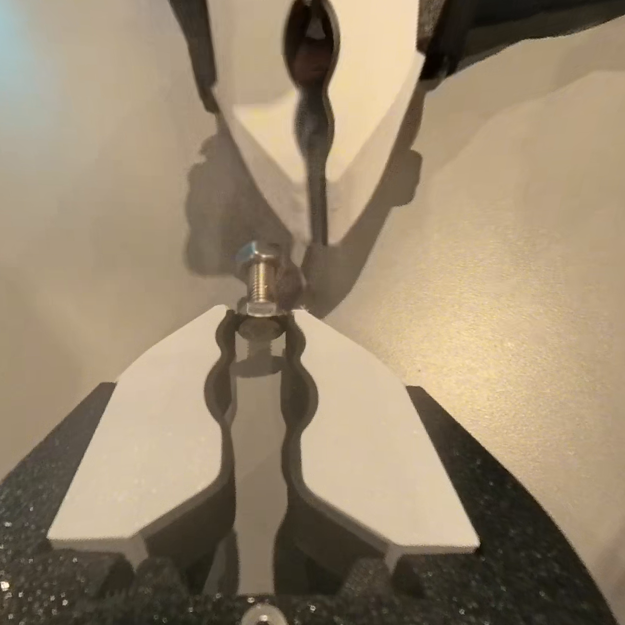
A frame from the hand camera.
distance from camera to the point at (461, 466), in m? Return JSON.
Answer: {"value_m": 0.078}
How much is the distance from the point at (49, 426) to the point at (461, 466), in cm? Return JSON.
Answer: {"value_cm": 15.5}
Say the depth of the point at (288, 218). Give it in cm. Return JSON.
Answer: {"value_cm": 13.6}
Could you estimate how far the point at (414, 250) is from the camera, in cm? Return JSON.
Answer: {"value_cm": 17.3}
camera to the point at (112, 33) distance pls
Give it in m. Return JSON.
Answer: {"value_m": 0.271}
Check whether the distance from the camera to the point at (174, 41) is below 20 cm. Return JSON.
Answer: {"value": false}
